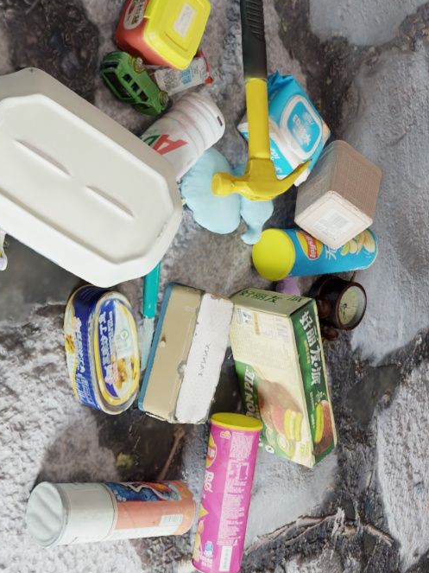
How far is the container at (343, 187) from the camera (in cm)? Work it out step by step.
Opposite edges: (367, 158), (314, 237)
Real span parallel to the image plane: about 13.1 cm
Apparent span = sqrt((367 - 314)^2 + (237 - 158)^2) = 95 px
Focal length: about 790 px
Depth = focal length * real span / apparent span = 790 * 13.1 / 95 = 108.9 cm
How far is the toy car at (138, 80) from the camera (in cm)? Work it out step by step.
Opposite edges: (108, 53), (157, 116)
Real span parallel to the image plane: about 9.0 cm
Apparent span = sqrt((157 - 108)^2 + (116 - 53)^2) = 80 px
Depth = focal length * real span / apparent span = 790 * 9.0 / 80 = 88.9 cm
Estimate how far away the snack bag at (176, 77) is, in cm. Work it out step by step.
Opposite edges: (156, 84), (209, 66)
Real span parallel to the image plane: about 6.7 cm
Apparent span = sqrt((209 - 156)^2 + (84 - 66)^2) = 56 px
Depth = focal length * real span / apparent span = 790 * 6.7 / 56 = 94.5 cm
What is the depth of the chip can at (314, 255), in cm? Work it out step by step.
Opposite edges: (251, 254), (377, 254)
Real span parallel to the image plane: about 18.1 cm
Apparent span = 377 - 251 = 126 px
Depth = focal length * real span / apparent span = 790 * 18.1 / 126 = 113.5 cm
